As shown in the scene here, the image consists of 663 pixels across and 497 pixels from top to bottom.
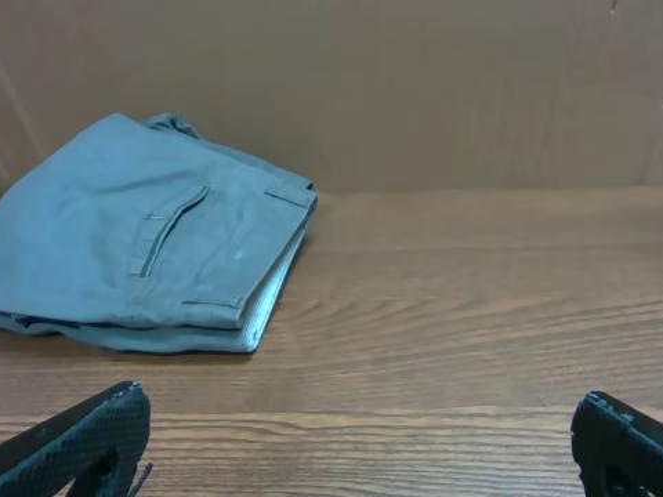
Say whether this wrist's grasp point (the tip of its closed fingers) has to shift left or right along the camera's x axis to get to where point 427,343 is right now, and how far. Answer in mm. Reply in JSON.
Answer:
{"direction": "right", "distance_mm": 69}

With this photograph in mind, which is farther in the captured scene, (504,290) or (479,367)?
(504,290)

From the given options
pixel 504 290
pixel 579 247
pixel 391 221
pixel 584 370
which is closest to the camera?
pixel 584 370

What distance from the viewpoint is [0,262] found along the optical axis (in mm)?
369

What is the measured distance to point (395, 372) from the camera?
12.73 inches

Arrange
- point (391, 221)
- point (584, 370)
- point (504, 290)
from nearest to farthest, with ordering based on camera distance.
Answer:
point (584, 370), point (504, 290), point (391, 221)

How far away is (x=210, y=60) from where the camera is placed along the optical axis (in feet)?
1.756

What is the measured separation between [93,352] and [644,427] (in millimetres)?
383

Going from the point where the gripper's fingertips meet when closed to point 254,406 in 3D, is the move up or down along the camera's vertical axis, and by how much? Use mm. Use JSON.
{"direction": "down", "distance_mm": 73}

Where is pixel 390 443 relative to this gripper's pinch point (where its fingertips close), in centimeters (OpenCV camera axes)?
(3.0, 8.6, 17.8)

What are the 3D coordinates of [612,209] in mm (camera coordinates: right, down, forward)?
(345, -48, 524)

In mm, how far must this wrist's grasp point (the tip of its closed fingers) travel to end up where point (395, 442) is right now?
201

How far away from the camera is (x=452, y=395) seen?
30.1 centimetres

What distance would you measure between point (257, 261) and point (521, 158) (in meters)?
0.389

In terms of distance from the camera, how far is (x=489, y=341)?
343mm

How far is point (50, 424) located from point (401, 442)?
236 millimetres

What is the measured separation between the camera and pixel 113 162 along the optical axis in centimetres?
45.5

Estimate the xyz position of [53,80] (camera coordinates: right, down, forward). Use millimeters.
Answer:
(-334, -202, 562)

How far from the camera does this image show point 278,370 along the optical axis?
0.334 m

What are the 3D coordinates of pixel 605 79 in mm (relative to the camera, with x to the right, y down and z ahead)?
(332, -205, 516)

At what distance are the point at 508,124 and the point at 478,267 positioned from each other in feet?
0.735

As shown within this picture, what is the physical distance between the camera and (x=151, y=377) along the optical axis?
337mm

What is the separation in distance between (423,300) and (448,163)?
257 mm

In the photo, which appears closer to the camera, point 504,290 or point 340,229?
point 504,290

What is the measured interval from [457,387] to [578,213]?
332 millimetres

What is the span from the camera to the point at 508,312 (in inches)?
14.63

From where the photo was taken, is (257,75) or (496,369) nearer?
(496,369)
